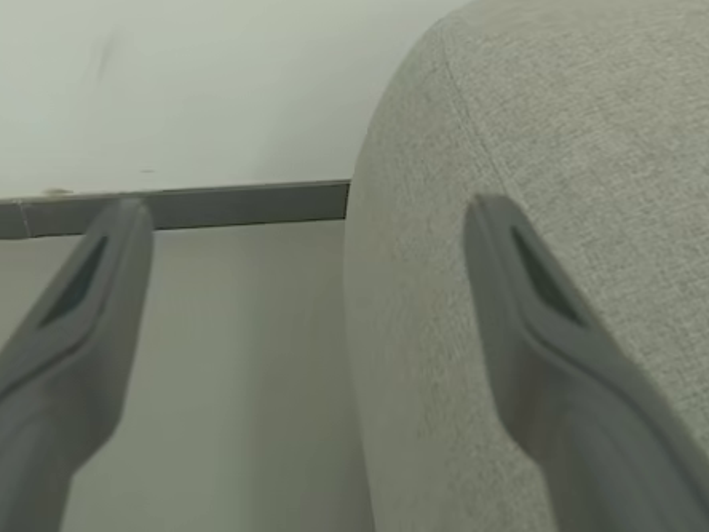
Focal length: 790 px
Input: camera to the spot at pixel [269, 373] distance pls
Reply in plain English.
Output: The spot at pixel [269, 373] sits 646 millimeters from the camera.
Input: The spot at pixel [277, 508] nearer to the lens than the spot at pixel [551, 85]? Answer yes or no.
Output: no
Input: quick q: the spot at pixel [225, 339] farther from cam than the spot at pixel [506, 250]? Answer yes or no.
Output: yes
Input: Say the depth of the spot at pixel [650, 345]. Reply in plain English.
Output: From the look of it, the spot at pixel [650, 345] is 225 millimeters from the camera.
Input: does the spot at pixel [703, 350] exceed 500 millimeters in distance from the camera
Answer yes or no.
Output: no
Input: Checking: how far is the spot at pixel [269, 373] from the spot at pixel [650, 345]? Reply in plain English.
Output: The estimated distance from the spot at pixel [650, 345] to the spot at pixel [269, 373] is 450 millimeters.
